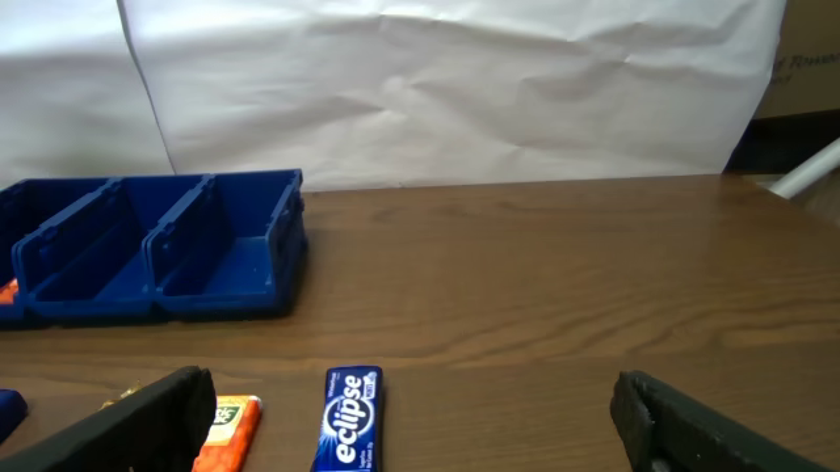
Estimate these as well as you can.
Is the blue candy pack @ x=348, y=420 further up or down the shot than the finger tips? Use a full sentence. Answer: In the shot, the blue candy pack @ x=348, y=420 appears further down.
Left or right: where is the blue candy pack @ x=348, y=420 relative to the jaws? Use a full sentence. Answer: The blue candy pack @ x=348, y=420 lies to the gripper's left.
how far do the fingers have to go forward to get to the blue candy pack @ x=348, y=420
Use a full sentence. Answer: Looking down the gripper's axis, the fingertips are behind the blue candy pack @ x=348, y=420 by 104 millimetres.
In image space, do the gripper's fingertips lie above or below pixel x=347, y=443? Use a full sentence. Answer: The gripper's fingertips appear above pixel x=347, y=443 in the 2D image.
